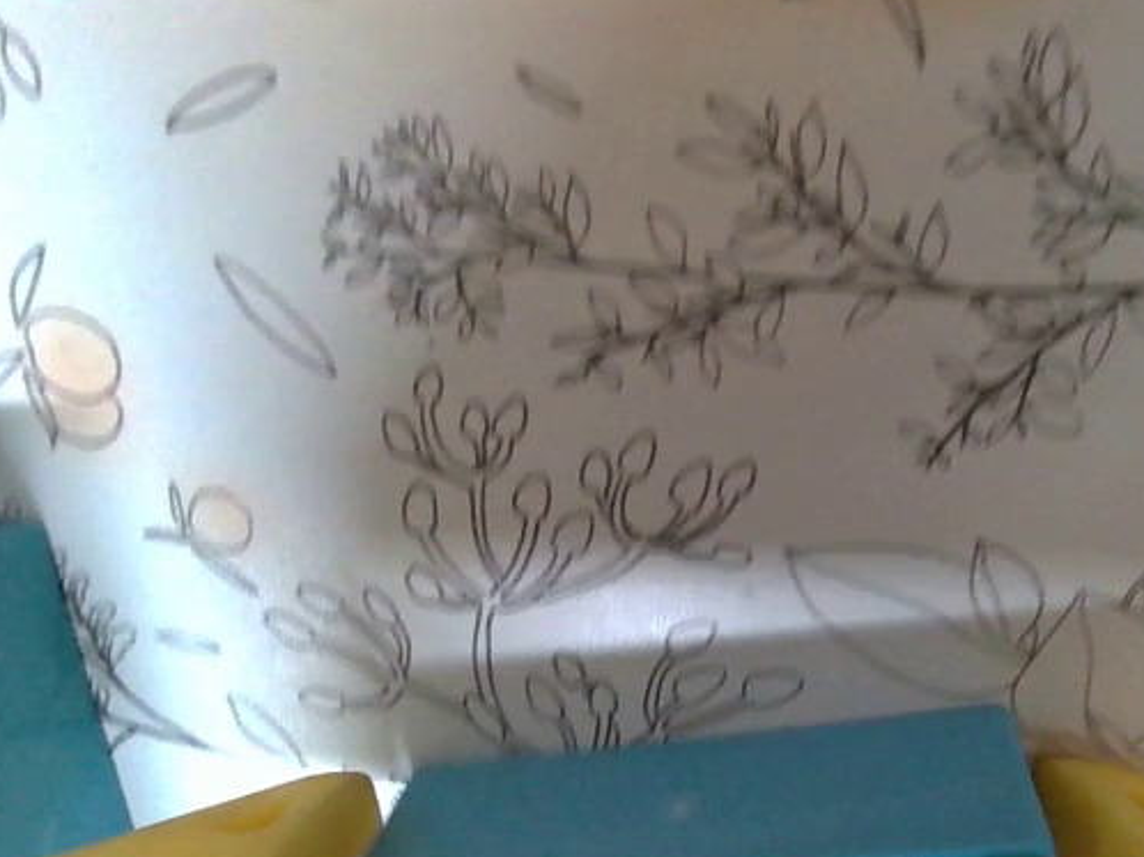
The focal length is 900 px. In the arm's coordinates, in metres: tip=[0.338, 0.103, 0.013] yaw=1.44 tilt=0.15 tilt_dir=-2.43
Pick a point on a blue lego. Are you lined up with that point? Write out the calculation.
Blue lego: pixel (688, 803)
Spot straight below the gripper: (705, 809)
Error right in the picture ≈ -0.001 m
Error up in the picture ≈ 0.006 m
Picture right, in the arm's axes = (cos(yaw), sin(yaw)) = (cos(1.44), sin(1.44)) = (0.130, 0.991)
Picture up, in the arm's axes = (-sin(yaw), cos(yaw)) = (-0.991, 0.130)
Move = error right × picture right + error up × picture up = -0.001 × (0.130, 0.991) + 0.006 × (-0.991, 0.130) = (-0.006, 0.000) m
Goal = tip + move = (0.338, 0.103) + (-0.006, 0.000) = (0.332, 0.103) m
Length of the move = √((-0.006)² + 0.000²) = 0.006 m
Lined up (within 0.02 m)? 0.006 < 0.02, so yes
